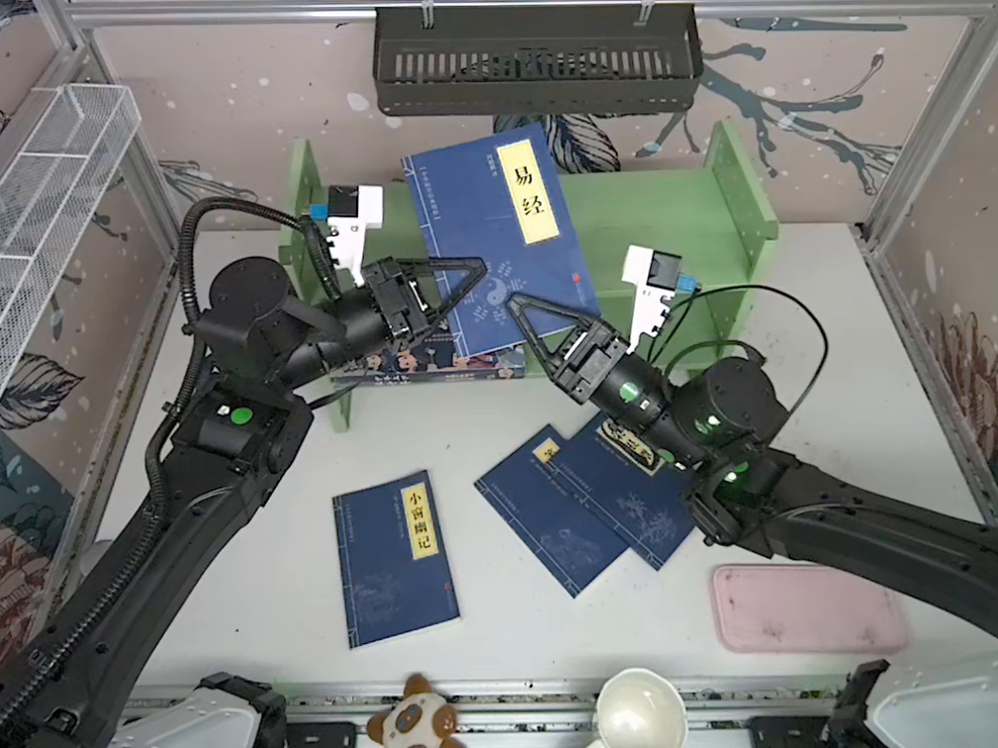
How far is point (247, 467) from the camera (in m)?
0.52
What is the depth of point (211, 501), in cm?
49.4
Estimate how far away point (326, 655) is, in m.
0.82
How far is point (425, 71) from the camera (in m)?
0.95
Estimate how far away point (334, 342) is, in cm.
58.3
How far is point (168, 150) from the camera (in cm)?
113.4
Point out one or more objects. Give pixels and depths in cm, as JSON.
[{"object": "dark blue leftmost book", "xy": [396, 570], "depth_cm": 86.5}, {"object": "dark blue book under cartoon", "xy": [542, 488], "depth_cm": 92.8}, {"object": "white ceramic mug", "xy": [641, 716], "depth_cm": 75.8}, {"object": "brown white plush toy", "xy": [418, 732], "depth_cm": 73.7}]
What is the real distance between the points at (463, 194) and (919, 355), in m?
0.86
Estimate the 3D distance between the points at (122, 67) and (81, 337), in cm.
37.8
